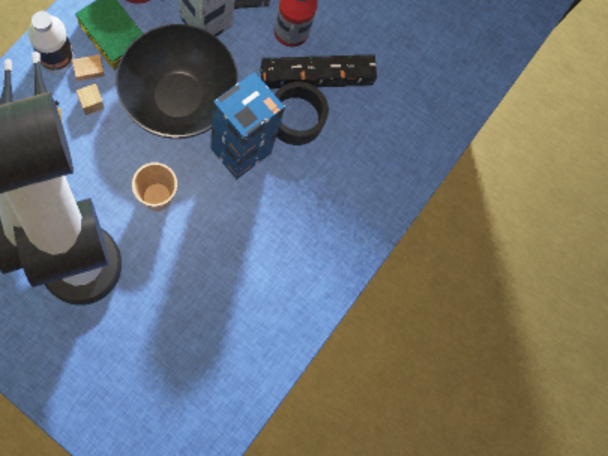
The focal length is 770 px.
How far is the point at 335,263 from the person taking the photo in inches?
49.56

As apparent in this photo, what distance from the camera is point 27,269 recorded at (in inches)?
38.05

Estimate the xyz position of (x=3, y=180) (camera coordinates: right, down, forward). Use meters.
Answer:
(-0.324, -0.050, 0.801)

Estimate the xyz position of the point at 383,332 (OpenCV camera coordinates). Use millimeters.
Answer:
(187, 249, 1935)

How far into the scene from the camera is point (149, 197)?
1.236m

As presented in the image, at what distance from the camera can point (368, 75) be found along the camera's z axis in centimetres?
129.3

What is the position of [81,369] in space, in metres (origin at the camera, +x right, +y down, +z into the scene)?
(-0.340, 0.217, 1.170)

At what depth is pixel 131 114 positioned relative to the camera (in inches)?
47.83

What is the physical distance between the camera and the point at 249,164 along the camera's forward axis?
4.049 feet

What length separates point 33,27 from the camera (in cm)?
115.1

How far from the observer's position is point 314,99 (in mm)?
1287

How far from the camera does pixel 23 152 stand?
791 millimetres
